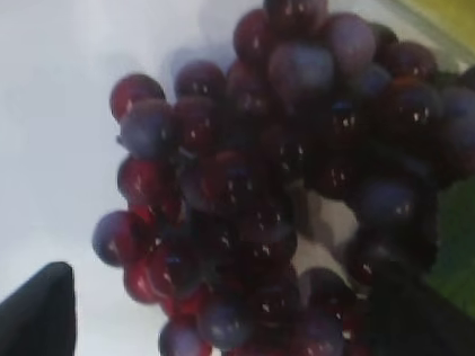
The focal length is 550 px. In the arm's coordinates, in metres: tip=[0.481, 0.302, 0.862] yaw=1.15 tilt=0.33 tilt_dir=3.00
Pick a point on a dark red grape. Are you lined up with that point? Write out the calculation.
Dark red grape: pixel (278, 215)
Going straight down, the gripper lands at: (234, 245)
Gap right in the image ≈ 0.013 m
Gap up in the image ≈ 0.012 m
Image right, in the arm's axes = (cos(yaw), sin(yaw)) = (cos(1.15), sin(1.15)) = (0.408, 0.913)
Image up, in the arm's axes = (-sin(yaw), cos(yaw)) = (-0.913, 0.408)
Move = gap right × image right + gap up × image up = 0.013 × (0.408, 0.913) + 0.012 × (-0.913, 0.408) = (-0.006, 0.017) m
Target = tip + move = (0.481, 0.302) + (-0.006, 0.017) = (0.475, 0.319) m
Distance to move = √((-0.006)² + 0.017²) = 0.018 m
Lined up (within 0.02 m)? 0.018 < 0.02, so yes
